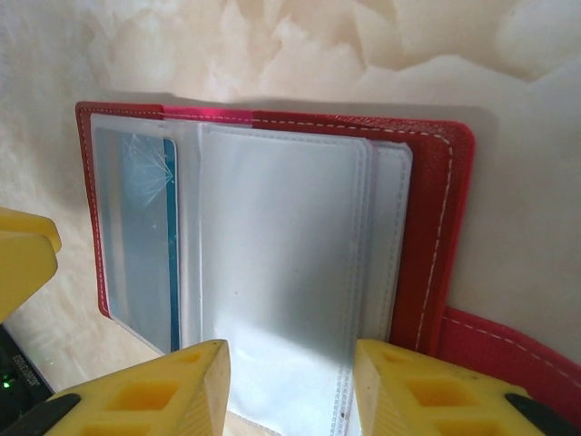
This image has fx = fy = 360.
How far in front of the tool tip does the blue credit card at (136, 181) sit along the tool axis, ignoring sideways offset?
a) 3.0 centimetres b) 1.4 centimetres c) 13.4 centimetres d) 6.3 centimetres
d
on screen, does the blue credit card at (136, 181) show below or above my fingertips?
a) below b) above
b
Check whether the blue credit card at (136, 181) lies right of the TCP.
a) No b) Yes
a
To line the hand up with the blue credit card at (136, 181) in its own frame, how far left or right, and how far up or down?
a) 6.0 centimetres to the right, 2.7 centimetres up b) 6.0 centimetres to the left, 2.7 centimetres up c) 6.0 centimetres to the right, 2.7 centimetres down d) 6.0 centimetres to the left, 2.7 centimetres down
b
